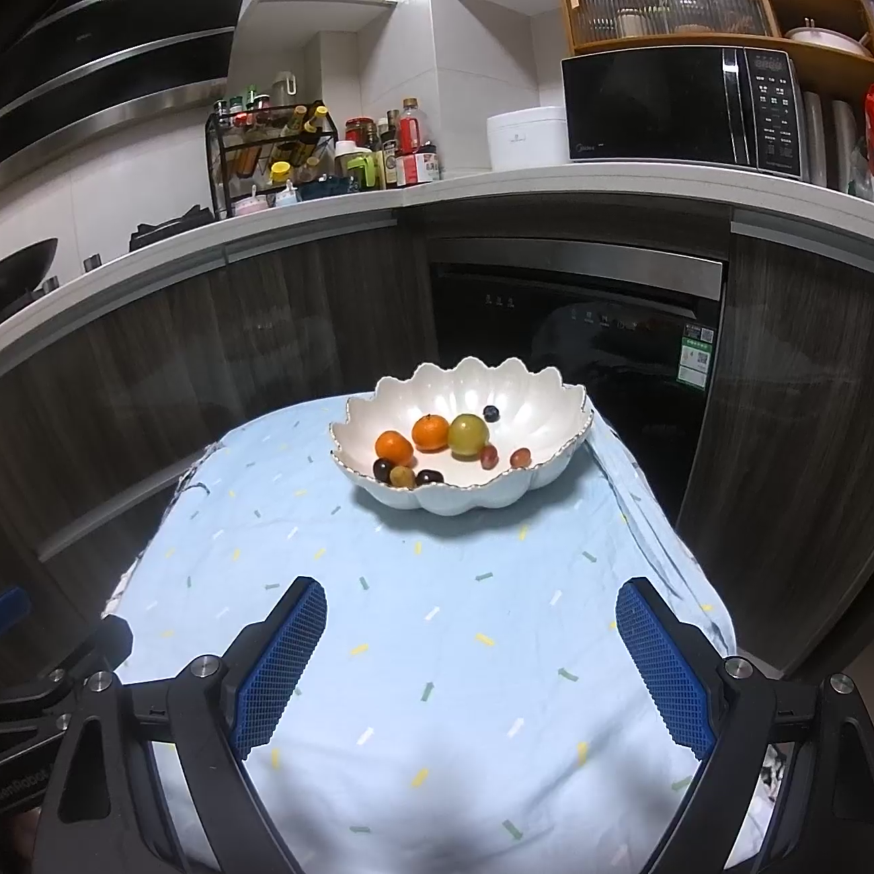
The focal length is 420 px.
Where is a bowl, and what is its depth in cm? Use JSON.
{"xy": [545, 417], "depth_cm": 48.9}
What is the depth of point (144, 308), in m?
0.484
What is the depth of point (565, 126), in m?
0.613
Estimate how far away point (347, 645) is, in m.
0.283
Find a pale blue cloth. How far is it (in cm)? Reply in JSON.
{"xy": [470, 717], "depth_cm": 22.9}
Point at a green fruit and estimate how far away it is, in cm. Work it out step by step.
Position in the image: (466, 438)
Opposite edges: (464, 456), (472, 414)
Size in pixels = √((472 − 464)² + (456 − 414)²) = 43 px
Real size ≈ 4.6 cm
Depth = focal length × real size ÷ size in pixels = 420 × 4.6 ÷ 43 = 44.9 cm
